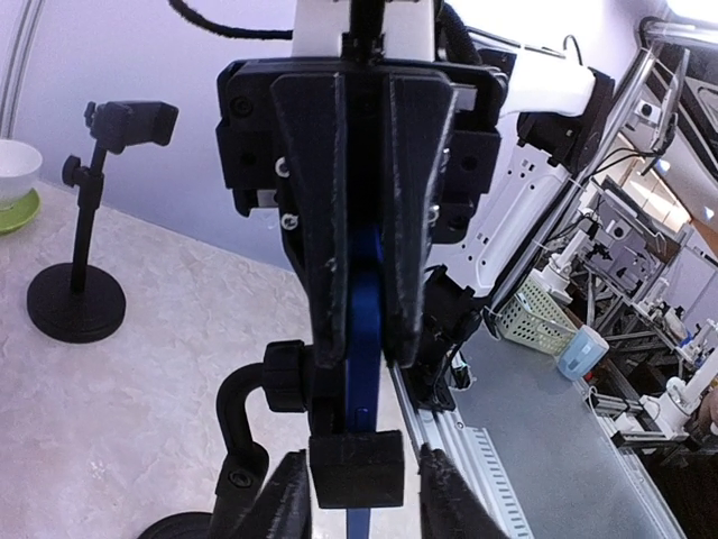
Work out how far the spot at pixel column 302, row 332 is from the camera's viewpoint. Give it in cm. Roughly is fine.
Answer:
around 51 cm
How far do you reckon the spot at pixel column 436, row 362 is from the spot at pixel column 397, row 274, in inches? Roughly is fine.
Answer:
around 19 in
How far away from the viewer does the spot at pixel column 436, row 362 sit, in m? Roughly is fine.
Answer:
around 0.55 m
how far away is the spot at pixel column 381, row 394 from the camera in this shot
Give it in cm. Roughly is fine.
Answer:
around 48 cm
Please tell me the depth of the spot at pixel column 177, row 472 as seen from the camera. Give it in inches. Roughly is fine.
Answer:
around 10 in
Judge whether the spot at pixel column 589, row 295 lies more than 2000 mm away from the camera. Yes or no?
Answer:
yes
